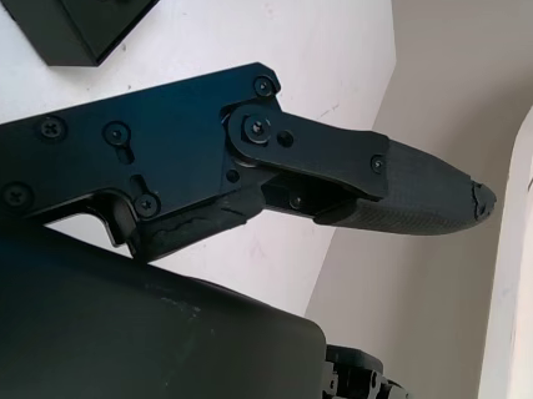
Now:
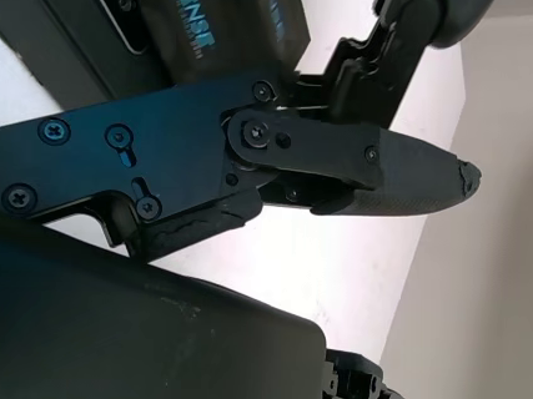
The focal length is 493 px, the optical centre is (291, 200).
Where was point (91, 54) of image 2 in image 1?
out of view
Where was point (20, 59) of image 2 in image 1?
out of view
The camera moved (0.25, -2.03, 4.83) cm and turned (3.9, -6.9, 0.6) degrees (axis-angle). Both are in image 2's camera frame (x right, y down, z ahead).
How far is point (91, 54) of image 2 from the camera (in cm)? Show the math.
In image 1: out of view, so can't triangulate
Estimated depth ~ 20.1 cm
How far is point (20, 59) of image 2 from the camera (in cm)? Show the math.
In image 1: out of view, so can't triangulate
Estimated depth ~ 21.5 cm
